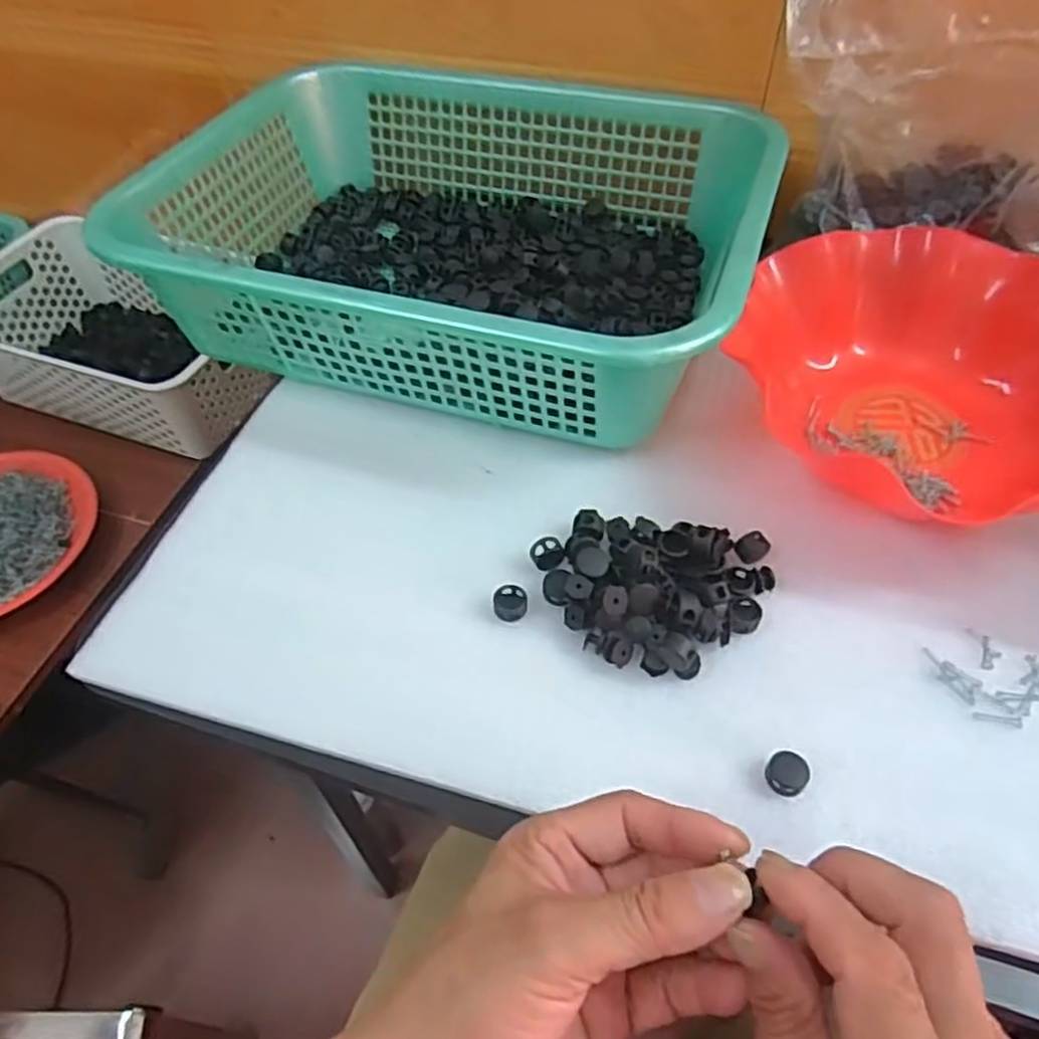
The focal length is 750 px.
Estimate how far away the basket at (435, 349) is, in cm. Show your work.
Edge pixels: (108, 191), (735, 323)
Physical size ≈ 43.6 cm
Apparent size = √((735 - 108)² + (323 - 191)²) = 641 px
Depth = focal length · physical size / apparent size = 750 · 43.6 / 641 = 51.0 cm
